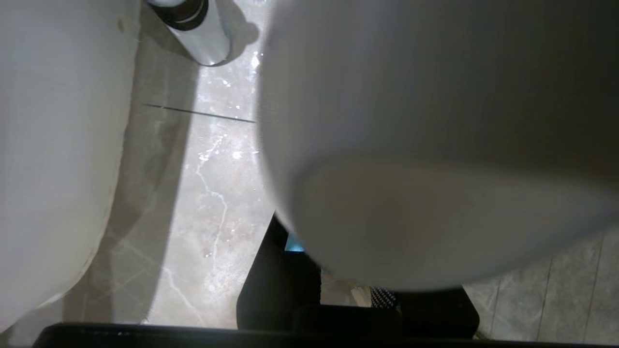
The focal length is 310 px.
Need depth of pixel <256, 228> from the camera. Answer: 459 millimeters
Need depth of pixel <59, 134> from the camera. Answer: 319 millimeters
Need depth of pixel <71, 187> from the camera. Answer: 352 millimeters
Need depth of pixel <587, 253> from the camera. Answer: 487 millimeters
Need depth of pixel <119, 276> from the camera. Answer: 453 millimeters
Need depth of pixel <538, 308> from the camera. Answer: 481 millimeters
